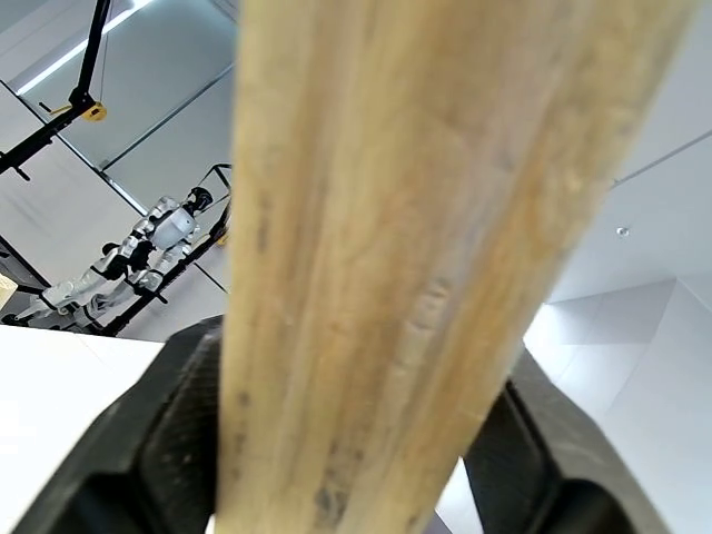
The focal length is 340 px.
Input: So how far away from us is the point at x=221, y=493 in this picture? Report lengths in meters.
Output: 0.067 m.
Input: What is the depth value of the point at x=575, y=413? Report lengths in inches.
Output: 2.4 in.
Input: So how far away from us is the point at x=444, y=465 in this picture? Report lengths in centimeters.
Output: 6.3 cm.
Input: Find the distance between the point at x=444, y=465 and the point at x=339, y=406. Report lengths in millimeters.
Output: 24 mm.
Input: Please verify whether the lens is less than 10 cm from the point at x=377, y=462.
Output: Yes.
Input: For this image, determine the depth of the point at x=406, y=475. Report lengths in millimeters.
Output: 62 mm.
